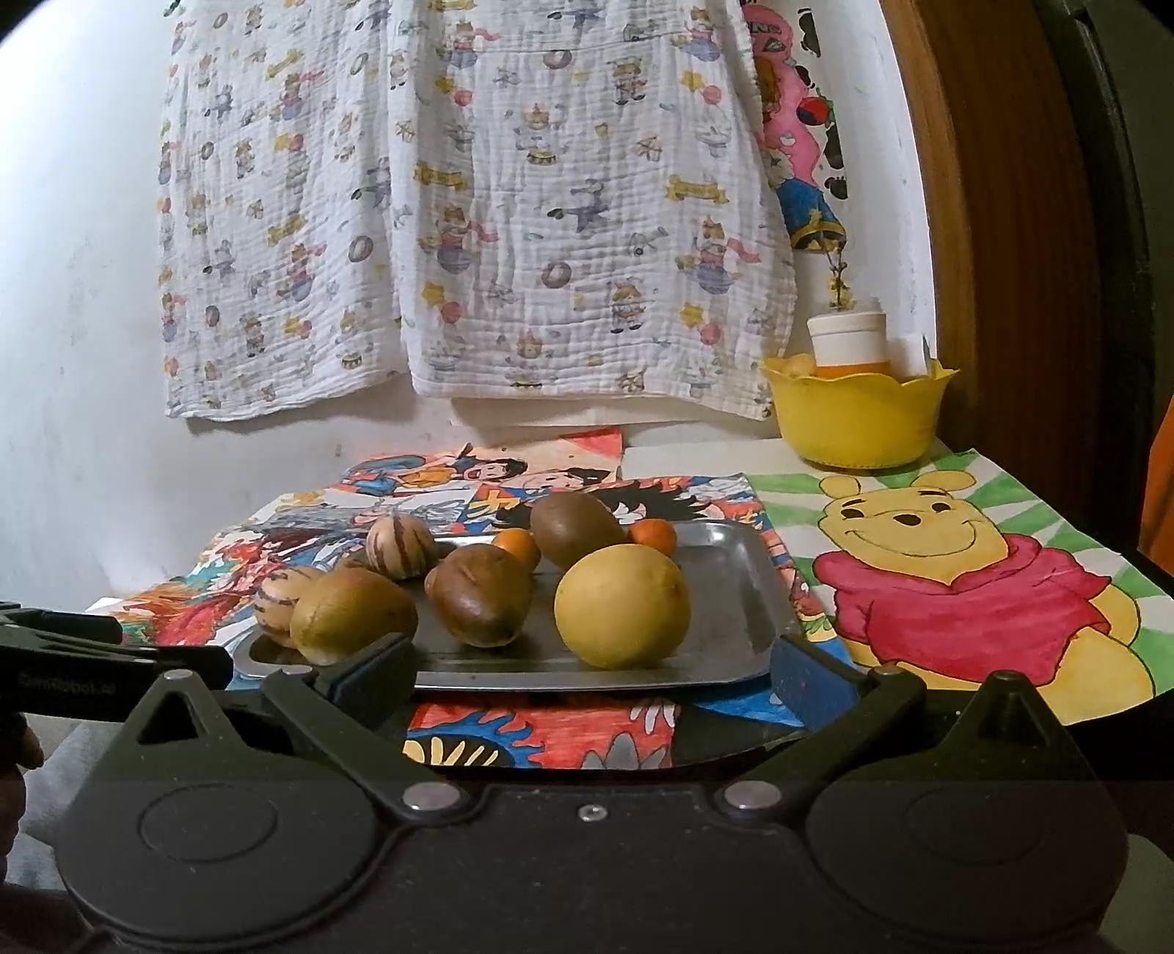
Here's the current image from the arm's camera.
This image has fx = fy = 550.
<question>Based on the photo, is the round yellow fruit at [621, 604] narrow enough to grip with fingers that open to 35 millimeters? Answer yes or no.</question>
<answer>No</answer>
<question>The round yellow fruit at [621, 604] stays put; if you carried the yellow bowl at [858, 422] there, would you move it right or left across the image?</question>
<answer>Left</answer>
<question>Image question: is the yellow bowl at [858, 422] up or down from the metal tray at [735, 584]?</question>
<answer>Up</answer>
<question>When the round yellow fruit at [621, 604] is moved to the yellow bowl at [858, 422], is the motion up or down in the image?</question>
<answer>Up</answer>
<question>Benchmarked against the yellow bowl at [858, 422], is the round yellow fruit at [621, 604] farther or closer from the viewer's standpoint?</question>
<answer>Closer</answer>
